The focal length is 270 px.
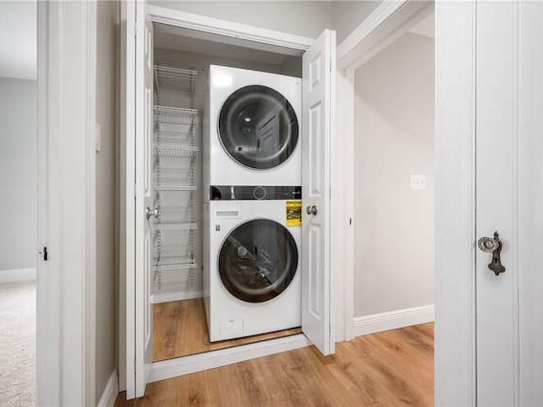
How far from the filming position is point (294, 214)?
75.7 inches

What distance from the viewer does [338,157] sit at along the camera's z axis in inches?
74.5

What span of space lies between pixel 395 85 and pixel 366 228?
1158mm

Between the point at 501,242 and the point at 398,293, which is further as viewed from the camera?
the point at 398,293

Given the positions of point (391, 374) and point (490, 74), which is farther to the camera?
point (391, 374)

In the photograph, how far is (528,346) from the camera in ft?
2.48

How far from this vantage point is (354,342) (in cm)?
192

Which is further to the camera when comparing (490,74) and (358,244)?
(358,244)

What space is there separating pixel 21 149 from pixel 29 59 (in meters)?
1.03

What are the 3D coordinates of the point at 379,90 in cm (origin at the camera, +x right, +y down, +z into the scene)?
(83, -87, 210)

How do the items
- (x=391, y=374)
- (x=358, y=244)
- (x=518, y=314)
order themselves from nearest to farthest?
(x=518, y=314)
(x=391, y=374)
(x=358, y=244)

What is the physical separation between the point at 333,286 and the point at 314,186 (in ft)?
2.03

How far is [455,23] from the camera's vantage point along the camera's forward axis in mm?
941

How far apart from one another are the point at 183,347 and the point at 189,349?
0.18ft

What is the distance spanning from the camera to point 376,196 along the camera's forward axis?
2090 mm

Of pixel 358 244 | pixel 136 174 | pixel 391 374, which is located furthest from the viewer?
pixel 358 244

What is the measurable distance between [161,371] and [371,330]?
1476 millimetres

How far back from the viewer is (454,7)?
942 millimetres

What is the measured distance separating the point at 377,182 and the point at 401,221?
1.25 ft

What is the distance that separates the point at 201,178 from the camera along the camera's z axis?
8.64 feet

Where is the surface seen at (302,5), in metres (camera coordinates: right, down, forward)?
(0.22, -1.40, 1.90)

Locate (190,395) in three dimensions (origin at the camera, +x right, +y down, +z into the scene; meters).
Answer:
(-0.42, 0.99, 1.37)

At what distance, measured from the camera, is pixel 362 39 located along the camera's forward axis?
1615mm
